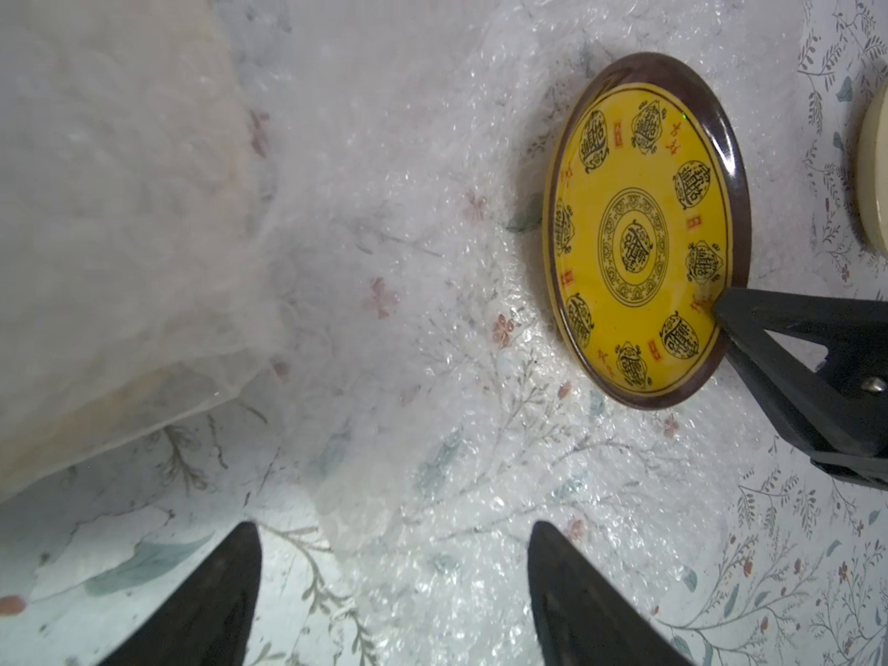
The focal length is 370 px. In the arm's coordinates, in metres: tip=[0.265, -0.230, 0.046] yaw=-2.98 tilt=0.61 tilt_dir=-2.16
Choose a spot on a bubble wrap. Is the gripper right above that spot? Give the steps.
Bubble wrap: at (456, 435)
Spot straight below the gripper: (351, 479)
Gap right in the picture ≈ 0.044 m
Gap up in the picture ≈ 0.008 m
Picture right, in the arm's axes = (cos(yaw), sin(yaw)) = (cos(-2.98), sin(-2.98)) = (-0.987, -0.161)
Picture up, in the arm's axes = (-sin(yaw), cos(yaw)) = (0.161, -0.987)
Move = gap right × picture right + gap up × picture up = 0.044 × (-0.987, -0.161) + 0.008 × (0.161, -0.987) = (-0.042, -0.015) m
Goal = tip + move = (0.265, -0.230) + (-0.042, -0.015) = (0.223, -0.245) m
Length of the move = √((-0.042)² + (-0.015)²) = 0.045 m
Lined up (within 0.02 m)? 0.045 ≥ 0.02, so no
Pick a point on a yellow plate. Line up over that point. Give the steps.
Yellow plate: at (645, 200)
Spot straight below the gripper: (351, 479)
Gap right in the picture ≈ 0.149 m
Gap up in the picture ≈ 0.105 m
Picture right, in the arm's axes = (cos(yaw), sin(yaw)) = (cos(-2.98), sin(-2.98)) = (-0.987, -0.161)
Picture up, in the arm's axes = (-sin(yaw), cos(yaw)) = (0.161, -0.987)
Move = gap right × picture right + gap up × picture up = 0.149 × (-0.987, -0.161) + 0.105 × (0.161, -0.987) = (-0.130, -0.128) m
Goal = tip + move = (0.265, -0.230) + (-0.130, -0.128) = (0.135, -0.358) m
Length of the move = √((-0.130)² + (-0.128)²) = 0.182 m
Lined up before the move (within 0.02 m)? 0.182 ≥ 0.02, so no
